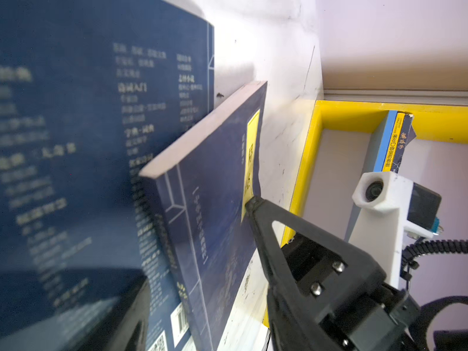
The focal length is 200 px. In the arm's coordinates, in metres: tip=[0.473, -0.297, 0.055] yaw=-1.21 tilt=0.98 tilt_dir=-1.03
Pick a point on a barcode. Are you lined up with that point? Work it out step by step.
Barcode: pixel (182, 322)
Going straight down, the gripper lands at: (188, 277)
Error right in the picture ≈ 0.008 m, ignoring height (the point only appears left of the landing spot because of the viewpoint)
Error up in the picture ≈ -0.049 m
Picture right, in the arm's axes = (cos(yaw), sin(yaw)) = (cos(-1.21), sin(-1.21)) = (0.353, -0.936)
Picture up, in the arm's axes = (-sin(yaw), cos(yaw)) = (0.936, 0.353)
Move = error right · picture right + error up · picture up = 0.008 · (0.353, -0.936) + (-0.049) · (0.936, 0.353) = (-0.043, -0.025) m
Target = tip + move = (0.473, -0.297) + (-0.043, -0.025) = (0.430, -0.322) m
Distance to move = √((-0.043)² + (-0.025)²) = 0.050 m
Lined up (within 0.02 m)? 0.050 ≥ 0.02, so no
